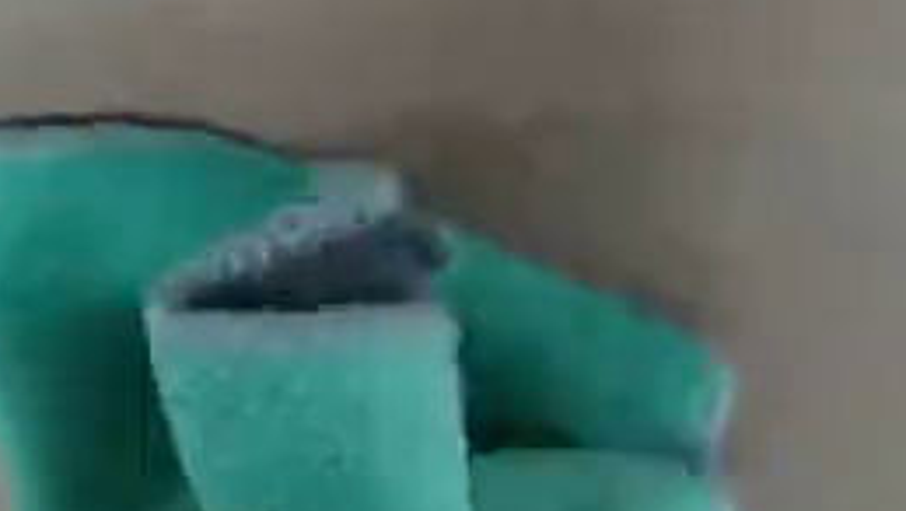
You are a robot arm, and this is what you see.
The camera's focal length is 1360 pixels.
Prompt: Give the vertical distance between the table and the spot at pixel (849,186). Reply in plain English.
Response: Its height is 0.0 inches.

